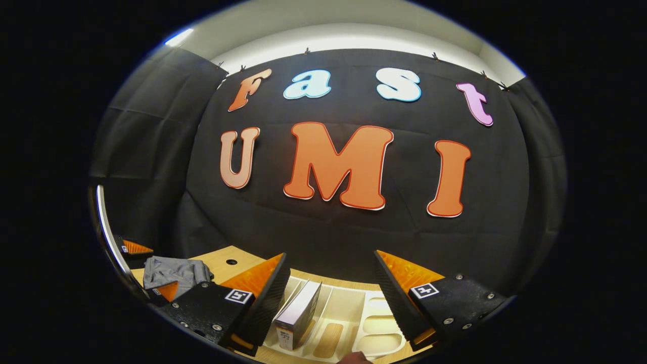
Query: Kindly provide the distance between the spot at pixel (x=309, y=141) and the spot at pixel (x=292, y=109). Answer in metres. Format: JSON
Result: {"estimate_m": 0.187}
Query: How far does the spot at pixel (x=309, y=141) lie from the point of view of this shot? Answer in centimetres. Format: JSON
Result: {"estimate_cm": 54.5}
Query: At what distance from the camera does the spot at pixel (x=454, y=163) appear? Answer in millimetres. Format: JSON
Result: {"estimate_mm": 410}
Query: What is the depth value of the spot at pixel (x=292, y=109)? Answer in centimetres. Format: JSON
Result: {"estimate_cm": 57.1}
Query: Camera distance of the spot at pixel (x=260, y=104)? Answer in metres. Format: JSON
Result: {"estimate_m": 0.625}
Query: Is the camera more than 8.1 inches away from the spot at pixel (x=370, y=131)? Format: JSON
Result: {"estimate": true}
